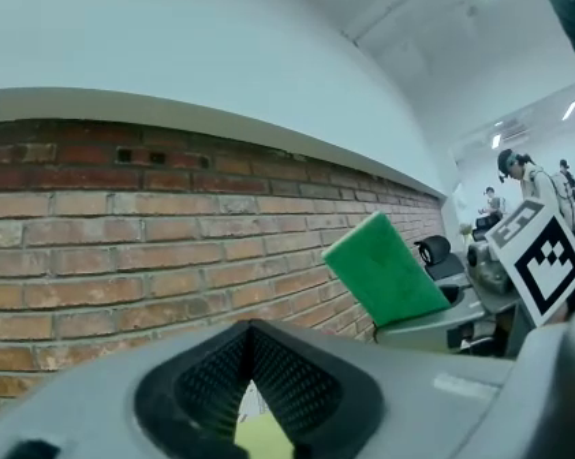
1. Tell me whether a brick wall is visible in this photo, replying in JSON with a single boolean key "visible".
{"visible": true}
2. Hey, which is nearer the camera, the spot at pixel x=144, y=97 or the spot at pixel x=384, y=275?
The spot at pixel x=384, y=275.
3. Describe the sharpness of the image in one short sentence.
The image is somewhat soft, with little fine detail in the background.
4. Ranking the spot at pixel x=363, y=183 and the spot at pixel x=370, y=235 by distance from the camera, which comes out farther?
The spot at pixel x=363, y=183.
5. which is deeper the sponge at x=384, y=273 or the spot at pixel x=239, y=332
The sponge at x=384, y=273.
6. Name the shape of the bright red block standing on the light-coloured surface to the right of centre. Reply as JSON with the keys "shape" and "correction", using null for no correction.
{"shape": "rectangular", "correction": "The block is green, not red."}
